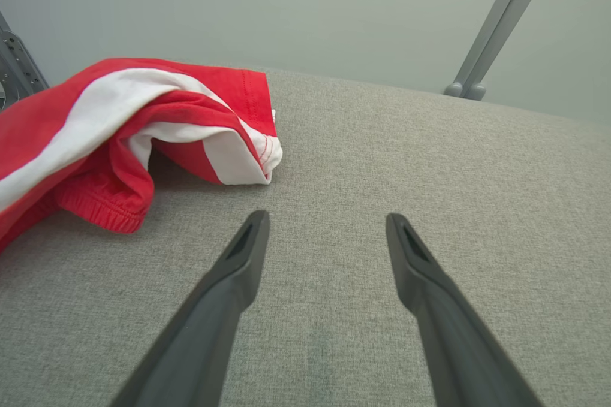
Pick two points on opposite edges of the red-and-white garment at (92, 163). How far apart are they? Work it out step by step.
True span ≈ 8.2 cm
Edges: (64, 83), (117, 231)
Apparent span = √((117 - 64)² + (231 - 83)²) = 157 px
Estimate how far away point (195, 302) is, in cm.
7.1
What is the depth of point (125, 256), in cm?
18.6
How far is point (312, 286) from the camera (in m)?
0.190
